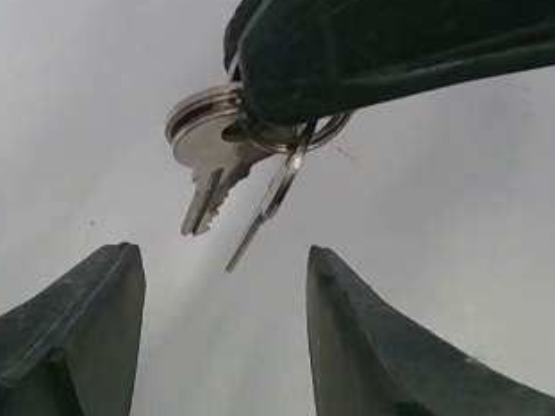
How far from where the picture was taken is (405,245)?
11.92 inches

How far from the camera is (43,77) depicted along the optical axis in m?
0.28

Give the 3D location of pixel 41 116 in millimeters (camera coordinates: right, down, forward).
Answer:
(-92, -36, 267)

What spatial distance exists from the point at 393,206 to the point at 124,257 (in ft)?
0.65

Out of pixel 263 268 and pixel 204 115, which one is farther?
pixel 263 268

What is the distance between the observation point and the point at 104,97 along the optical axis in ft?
0.92

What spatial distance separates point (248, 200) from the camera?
0.28 metres

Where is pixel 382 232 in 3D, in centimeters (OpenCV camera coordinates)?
(4.4, 1.0, 30.1)

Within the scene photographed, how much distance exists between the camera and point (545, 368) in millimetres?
299

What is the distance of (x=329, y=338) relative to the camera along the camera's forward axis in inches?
4.02

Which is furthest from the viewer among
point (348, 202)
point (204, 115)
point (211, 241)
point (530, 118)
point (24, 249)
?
point (530, 118)

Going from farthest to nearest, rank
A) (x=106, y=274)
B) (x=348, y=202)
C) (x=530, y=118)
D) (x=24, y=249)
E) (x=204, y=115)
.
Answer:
(x=530, y=118), (x=348, y=202), (x=24, y=249), (x=106, y=274), (x=204, y=115)

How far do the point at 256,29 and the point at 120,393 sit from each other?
0.07 m

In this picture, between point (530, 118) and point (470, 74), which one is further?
point (530, 118)

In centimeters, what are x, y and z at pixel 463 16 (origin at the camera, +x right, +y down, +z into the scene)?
(2.3, -2.4, 8.8)

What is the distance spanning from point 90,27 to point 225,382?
0.16 metres

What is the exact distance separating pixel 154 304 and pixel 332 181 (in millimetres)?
99

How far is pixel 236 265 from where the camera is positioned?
0.877ft

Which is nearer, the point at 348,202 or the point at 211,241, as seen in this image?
the point at 211,241

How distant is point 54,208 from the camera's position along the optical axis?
0.823 feet

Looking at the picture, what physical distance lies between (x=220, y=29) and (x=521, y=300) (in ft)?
0.60

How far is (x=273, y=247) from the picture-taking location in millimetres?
278

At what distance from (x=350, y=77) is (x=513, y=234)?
0.26 meters
